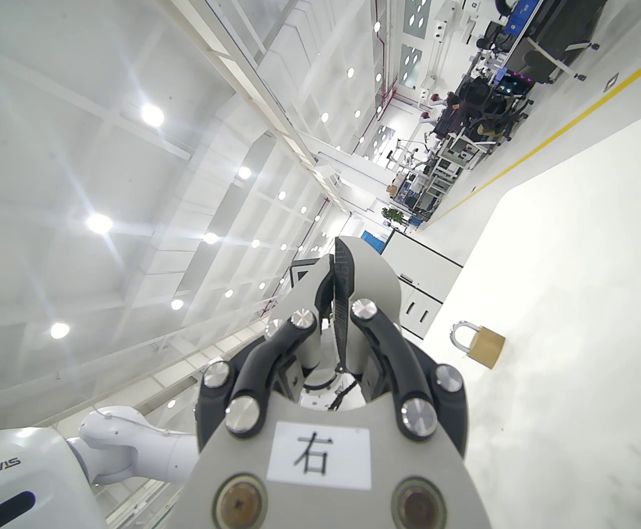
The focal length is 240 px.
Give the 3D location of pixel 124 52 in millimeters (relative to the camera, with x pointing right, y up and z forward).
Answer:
(-1842, 1859, 2030)

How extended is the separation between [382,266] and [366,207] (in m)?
6.111

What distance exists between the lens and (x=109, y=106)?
7.012ft

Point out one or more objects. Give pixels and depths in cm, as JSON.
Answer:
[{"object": "lock", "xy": [481, 345], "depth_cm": 29.1}, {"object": "desk", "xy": [552, 242], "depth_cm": 29.0}]

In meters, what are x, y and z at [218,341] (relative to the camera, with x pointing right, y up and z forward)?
(-2.287, -2.056, 5.298)

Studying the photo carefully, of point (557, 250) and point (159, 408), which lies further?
point (159, 408)

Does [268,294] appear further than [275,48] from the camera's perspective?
Yes

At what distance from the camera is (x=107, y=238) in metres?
2.679

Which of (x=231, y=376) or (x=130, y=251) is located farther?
(x=130, y=251)

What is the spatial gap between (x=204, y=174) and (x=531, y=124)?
4217 millimetres

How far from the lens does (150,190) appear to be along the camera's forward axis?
9.342 feet

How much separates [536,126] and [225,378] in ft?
12.223

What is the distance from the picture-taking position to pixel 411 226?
568.9 cm

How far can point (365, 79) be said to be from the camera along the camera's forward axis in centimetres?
528.1

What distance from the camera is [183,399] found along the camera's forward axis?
13.762 feet

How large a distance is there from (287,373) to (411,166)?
241.24 inches

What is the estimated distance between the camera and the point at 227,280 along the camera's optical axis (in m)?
4.852

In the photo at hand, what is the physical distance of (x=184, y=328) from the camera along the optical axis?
4.364 meters
